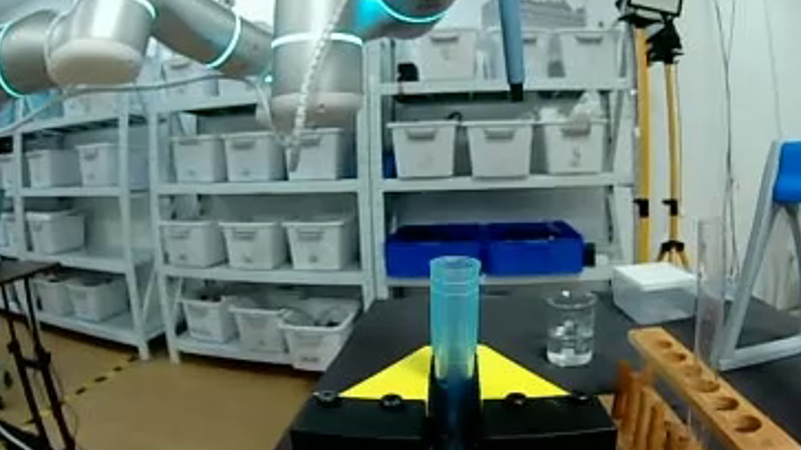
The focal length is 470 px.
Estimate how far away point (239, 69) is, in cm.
68.2
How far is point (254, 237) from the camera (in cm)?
202.4
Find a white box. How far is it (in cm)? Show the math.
Location: (420, 142)
Edges: (392, 151), (452, 148)
Apparent span = √((452 - 392)² + (151 - 148)²) = 60 px
Real span ≈ 25.0 cm
Distance from the camera = focal length × real span / apparent span = 470 × 25.0 / 60 = 195.8 cm
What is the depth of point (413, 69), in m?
2.171
